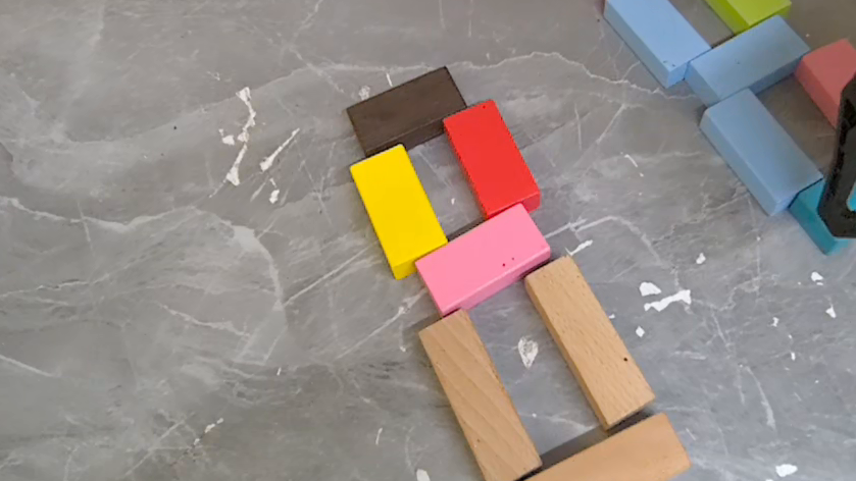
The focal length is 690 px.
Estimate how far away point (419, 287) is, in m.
0.337
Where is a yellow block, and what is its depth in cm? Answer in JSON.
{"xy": [389, 180], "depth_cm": 34.6}
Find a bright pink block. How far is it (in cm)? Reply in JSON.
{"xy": [817, 65], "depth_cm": 36.1}
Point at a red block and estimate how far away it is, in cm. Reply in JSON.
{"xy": [484, 142], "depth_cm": 35.2}
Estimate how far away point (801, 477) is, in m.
0.293
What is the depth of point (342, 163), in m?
0.369
